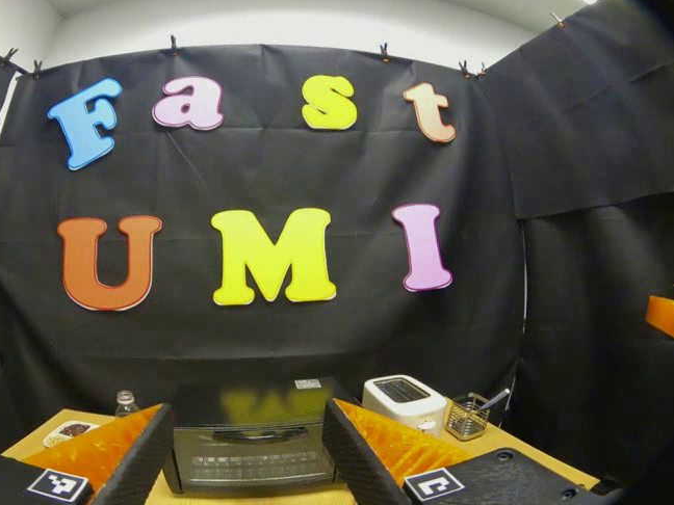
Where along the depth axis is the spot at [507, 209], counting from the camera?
about 1047 millimetres

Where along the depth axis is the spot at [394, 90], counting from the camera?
about 1066 millimetres

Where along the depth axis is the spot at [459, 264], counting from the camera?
about 998 millimetres

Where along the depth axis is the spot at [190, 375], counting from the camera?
about 767 millimetres

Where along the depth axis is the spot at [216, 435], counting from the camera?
about 380 millimetres

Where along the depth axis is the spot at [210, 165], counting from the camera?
about 878 millimetres

